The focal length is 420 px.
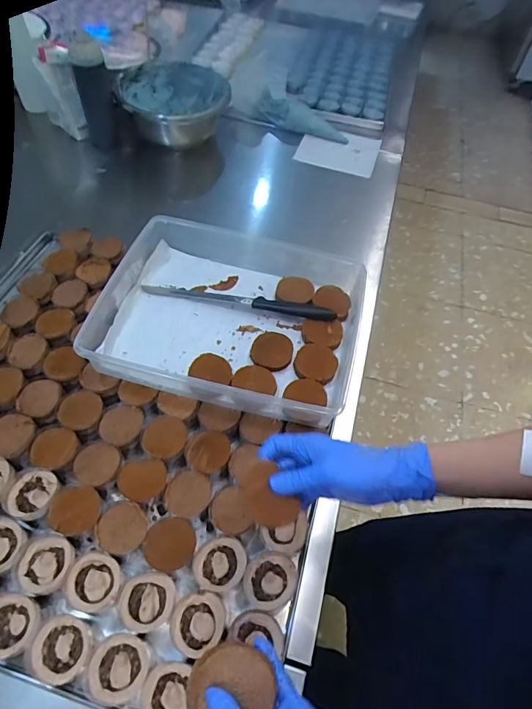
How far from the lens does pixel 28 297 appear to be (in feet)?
2.153

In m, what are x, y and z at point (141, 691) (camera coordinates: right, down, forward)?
(-0.121, 0.330, 0.411)

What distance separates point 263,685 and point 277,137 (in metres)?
1.113

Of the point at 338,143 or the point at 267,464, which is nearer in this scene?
the point at 267,464

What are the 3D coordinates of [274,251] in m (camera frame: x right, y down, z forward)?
(0.014, -0.171, 0.698)

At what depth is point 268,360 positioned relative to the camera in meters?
0.601

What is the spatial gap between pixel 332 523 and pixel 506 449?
0.819 feet

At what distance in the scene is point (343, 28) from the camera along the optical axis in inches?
59.28

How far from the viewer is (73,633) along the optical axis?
1.418 ft

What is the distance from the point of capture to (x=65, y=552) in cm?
47.1

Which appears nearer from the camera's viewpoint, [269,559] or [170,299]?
[269,559]

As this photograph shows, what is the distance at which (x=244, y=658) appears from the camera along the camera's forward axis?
33.6 centimetres

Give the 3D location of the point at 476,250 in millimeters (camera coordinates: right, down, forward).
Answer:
(1039, -515, 2074)

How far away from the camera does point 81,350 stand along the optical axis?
537mm

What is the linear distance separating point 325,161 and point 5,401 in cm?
87.0

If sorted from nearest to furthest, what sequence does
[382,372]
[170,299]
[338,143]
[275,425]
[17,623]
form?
[17,623] → [275,425] → [170,299] → [338,143] → [382,372]

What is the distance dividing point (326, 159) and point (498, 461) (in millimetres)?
885

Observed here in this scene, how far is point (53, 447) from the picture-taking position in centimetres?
53.3

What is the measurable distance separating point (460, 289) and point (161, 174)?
1406 mm

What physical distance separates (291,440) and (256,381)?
0.167 m

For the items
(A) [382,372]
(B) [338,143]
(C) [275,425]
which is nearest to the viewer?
(C) [275,425]

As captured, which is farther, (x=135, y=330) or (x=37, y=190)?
(x=37, y=190)

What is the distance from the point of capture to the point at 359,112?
3.913ft
